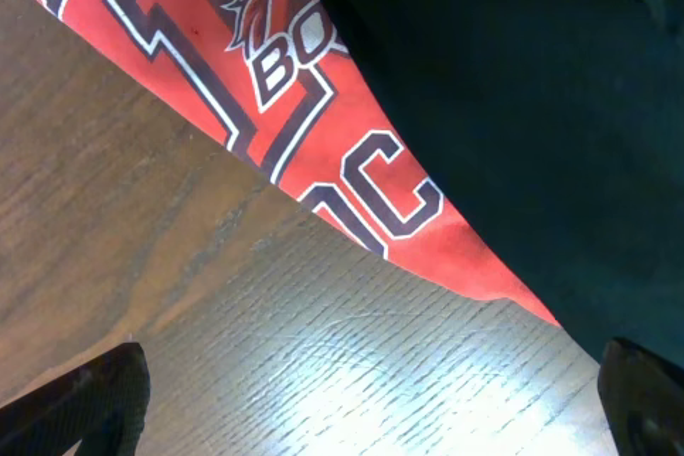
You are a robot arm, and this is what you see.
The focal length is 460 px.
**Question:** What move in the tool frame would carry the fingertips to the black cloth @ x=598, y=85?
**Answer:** right by 9.9 centimeters; up by 3.8 centimeters; forward by 13.3 centimeters

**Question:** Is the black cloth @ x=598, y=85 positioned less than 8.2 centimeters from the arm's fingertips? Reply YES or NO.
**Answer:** NO

